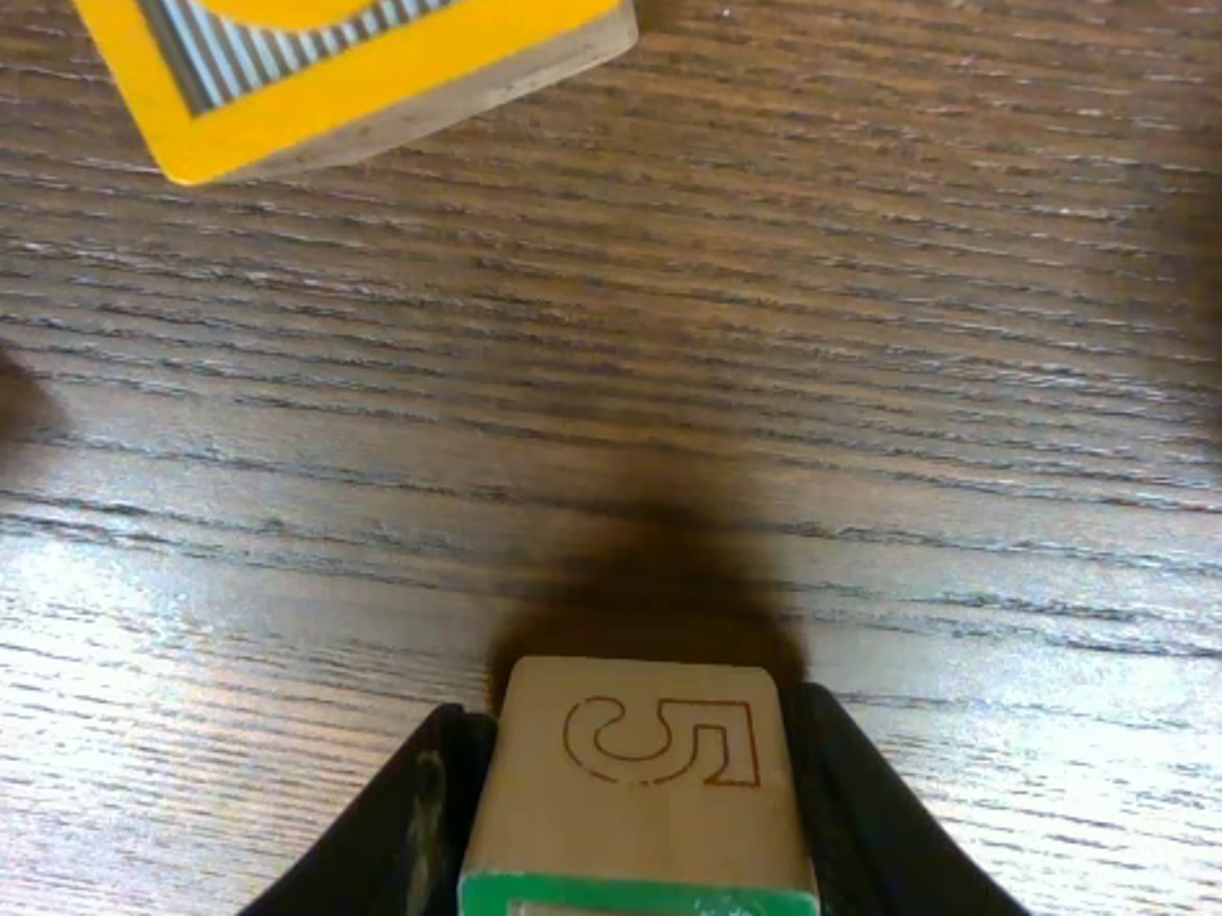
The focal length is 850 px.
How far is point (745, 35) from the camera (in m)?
0.074
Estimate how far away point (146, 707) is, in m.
0.105
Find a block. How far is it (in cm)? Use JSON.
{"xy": [639, 800], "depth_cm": 7.7}
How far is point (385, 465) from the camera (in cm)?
9.1
